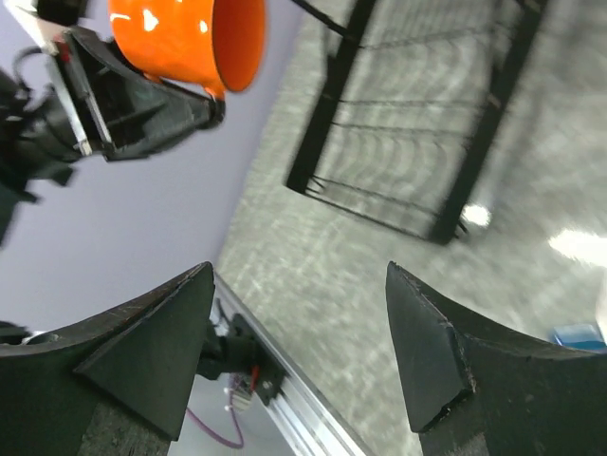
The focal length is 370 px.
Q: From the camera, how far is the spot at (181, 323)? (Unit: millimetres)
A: 114mm
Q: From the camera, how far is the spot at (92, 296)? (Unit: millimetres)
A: 768mm
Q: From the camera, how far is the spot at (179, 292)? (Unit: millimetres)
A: 114mm
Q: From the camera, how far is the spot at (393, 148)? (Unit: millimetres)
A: 523mm
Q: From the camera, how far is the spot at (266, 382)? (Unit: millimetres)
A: 610mm
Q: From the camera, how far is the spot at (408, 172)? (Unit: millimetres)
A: 491mm
